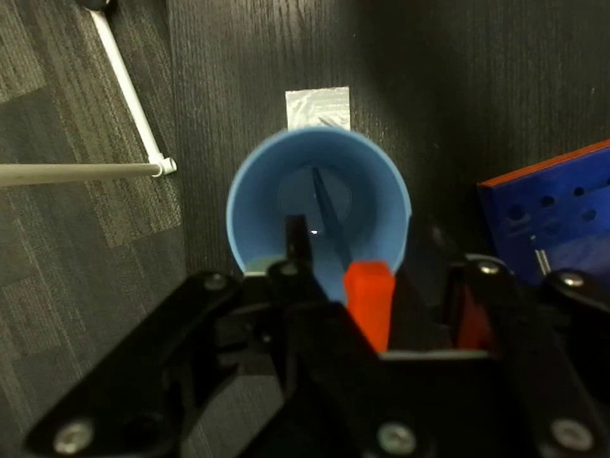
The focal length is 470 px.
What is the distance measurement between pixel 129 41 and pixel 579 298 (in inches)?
53.60

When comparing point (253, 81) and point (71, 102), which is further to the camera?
point (71, 102)

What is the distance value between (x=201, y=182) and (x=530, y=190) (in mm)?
256

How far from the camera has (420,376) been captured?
0.090m

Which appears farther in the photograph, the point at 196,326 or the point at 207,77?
the point at 207,77

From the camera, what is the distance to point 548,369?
0.082 m

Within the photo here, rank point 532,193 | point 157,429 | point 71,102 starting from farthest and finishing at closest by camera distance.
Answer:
point 71,102 → point 532,193 → point 157,429

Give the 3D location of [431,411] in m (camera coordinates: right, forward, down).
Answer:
(0.022, 0.082, 0.032)

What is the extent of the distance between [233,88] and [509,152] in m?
0.229

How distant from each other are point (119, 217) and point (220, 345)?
136.1 centimetres

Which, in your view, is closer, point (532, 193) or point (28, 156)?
point (532, 193)

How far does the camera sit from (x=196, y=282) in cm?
11.6

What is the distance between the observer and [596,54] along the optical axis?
370 millimetres

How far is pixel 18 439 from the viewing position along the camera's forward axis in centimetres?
145.9

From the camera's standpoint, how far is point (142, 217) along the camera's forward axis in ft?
4.467

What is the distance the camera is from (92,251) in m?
1.381

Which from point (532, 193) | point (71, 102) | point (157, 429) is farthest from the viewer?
point (71, 102)

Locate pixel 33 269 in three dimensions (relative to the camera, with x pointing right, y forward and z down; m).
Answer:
(-0.835, 1.398, 0.124)

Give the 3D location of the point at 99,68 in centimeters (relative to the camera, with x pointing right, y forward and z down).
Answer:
(-56.8, 126.6, -44.3)

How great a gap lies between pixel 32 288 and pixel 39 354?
0.695 ft

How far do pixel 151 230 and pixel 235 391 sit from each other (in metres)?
0.527

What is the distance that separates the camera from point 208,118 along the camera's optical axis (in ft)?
1.257

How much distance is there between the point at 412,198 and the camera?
1.278 ft
